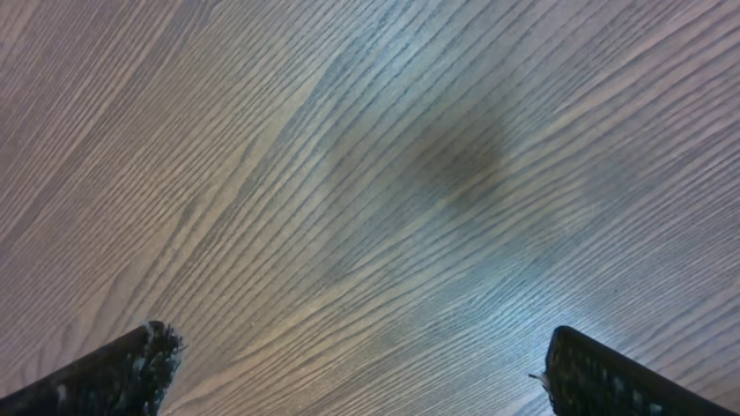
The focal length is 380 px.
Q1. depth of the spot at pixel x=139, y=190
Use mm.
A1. 297

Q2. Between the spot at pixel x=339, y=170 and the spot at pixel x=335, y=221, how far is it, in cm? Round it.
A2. 4

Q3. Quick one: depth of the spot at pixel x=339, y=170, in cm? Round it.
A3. 27

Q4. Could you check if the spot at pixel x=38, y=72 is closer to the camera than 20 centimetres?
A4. no

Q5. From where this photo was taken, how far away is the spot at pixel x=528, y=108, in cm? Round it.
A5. 24

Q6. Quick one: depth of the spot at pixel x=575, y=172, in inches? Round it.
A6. 10

